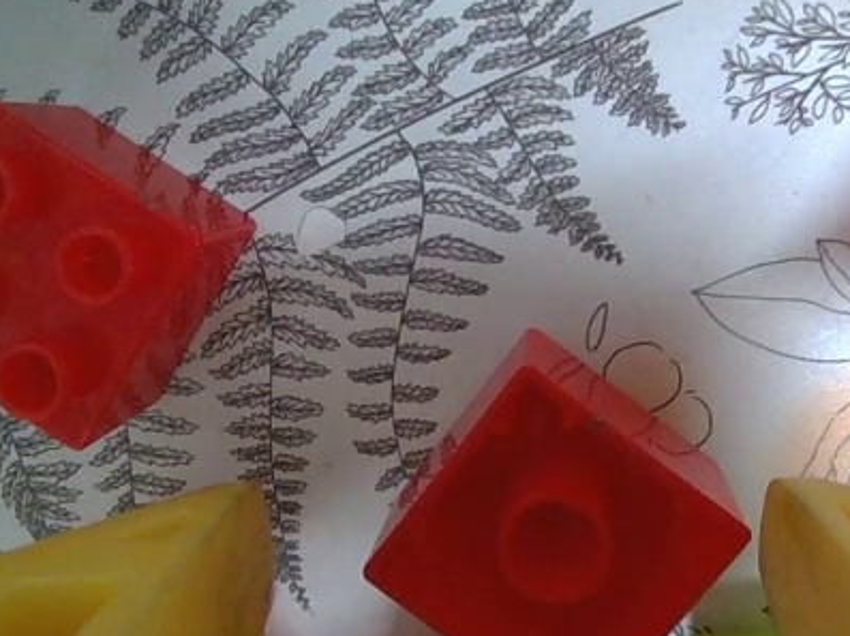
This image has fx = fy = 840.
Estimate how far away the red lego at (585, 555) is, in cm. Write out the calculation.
True size ≈ 3.1 cm
Edge pixels: (443, 446), (675, 624)
Apparent size = √((675 - 443)² + (624 - 446)²) = 292 px
Distance = focal length × true size / apparent size = 840 × 3.1 / 292 = 8.9 cm
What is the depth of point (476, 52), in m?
0.112
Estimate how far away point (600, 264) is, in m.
0.113
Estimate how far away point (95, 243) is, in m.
0.096
